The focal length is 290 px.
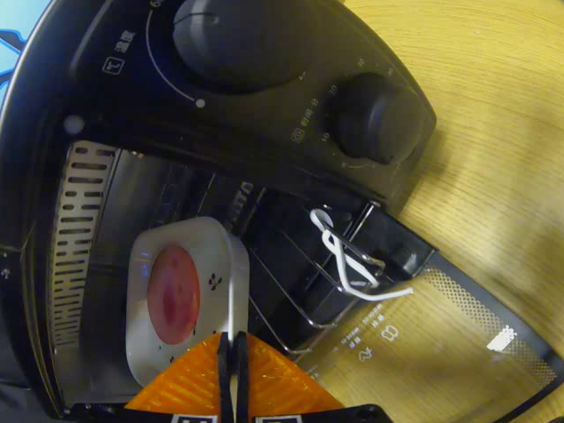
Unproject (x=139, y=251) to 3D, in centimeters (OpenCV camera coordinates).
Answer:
(-11.2, 3.7, 20.5)

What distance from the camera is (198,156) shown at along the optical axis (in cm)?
7.6

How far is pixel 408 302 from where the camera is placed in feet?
0.48

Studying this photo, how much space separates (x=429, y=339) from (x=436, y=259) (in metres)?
0.06

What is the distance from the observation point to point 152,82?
5.7cm

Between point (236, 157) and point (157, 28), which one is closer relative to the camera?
point (157, 28)

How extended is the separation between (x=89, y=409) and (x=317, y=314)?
0.12m

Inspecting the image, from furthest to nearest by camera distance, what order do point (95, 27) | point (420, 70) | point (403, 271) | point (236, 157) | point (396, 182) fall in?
point (420, 70) > point (396, 182) > point (403, 271) > point (236, 157) > point (95, 27)

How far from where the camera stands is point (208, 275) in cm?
15.6

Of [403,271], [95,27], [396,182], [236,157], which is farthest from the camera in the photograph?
[396,182]

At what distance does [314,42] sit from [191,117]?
0.145ft

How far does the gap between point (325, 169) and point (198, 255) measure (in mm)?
103

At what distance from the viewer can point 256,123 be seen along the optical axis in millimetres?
78

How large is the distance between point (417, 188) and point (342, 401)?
0.537 ft

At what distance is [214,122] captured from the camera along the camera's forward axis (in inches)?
2.82

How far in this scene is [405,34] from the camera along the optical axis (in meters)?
0.18

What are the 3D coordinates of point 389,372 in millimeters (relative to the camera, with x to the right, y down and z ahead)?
(68, 107, 134)

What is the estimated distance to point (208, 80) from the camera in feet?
0.20

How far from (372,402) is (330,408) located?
93 millimetres

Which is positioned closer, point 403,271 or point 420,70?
point 403,271

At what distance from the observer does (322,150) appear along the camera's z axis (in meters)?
0.10

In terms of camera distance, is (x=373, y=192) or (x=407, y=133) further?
(x=373, y=192)

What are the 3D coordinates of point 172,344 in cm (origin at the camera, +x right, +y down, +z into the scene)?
(-7.2, 10.6, 16.7)
